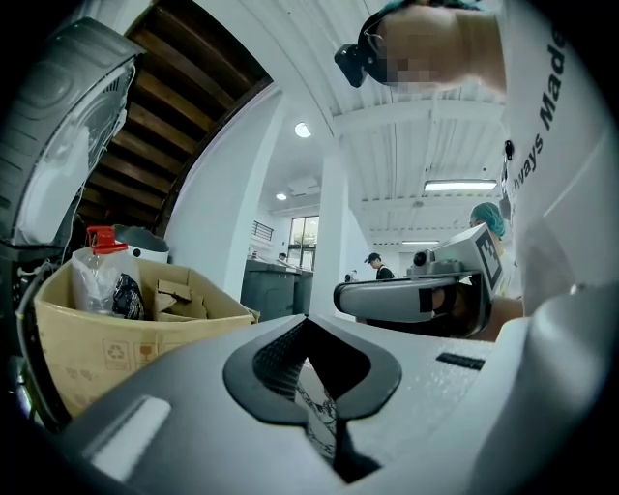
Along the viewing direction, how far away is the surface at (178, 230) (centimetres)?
It's 110.4 centimetres away.
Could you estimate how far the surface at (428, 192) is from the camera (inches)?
Its depth is about 87.1 inches.
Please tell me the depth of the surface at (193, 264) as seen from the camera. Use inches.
Its depth is about 29.5 inches.
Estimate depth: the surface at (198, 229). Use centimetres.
Roughly 81.9 centimetres.
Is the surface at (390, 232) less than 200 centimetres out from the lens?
No
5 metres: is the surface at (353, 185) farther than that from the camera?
No
